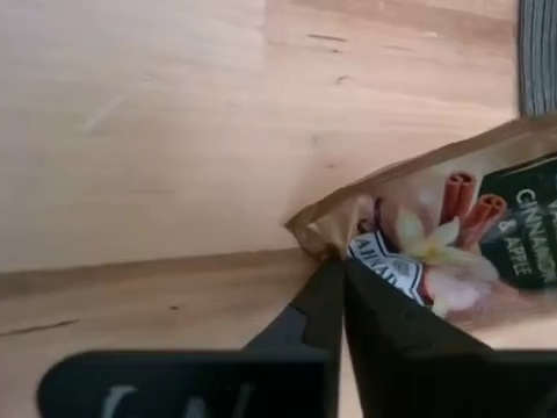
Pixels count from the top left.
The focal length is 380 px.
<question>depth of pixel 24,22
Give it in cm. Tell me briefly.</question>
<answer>Pixel 24,22 sits 7.5 cm from the camera.</answer>
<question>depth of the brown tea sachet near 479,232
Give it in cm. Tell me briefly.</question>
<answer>The brown tea sachet near 479,232 sits 11.3 cm from the camera.</answer>
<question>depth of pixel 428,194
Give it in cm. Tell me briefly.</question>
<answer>Pixel 428,194 sits 10.9 cm from the camera.</answer>
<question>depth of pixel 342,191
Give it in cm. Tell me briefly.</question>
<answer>Pixel 342,191 sits 10.8 cm from the camera.</answer>
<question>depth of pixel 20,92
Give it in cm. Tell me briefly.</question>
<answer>Pixel 20,92 sits 7.7 cm from the camera.</answer>
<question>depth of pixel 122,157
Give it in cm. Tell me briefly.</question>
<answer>Pixel 122,157 sits 8.5 cm from the camera.</answer>
